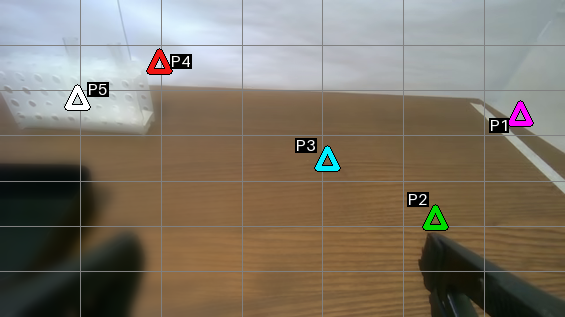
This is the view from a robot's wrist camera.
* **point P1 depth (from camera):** 626 mm
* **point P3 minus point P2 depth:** 78 mm
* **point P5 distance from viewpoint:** 392 mm
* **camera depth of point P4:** 551 mm
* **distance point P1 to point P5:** 834 mm
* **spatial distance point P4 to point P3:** 381 mm
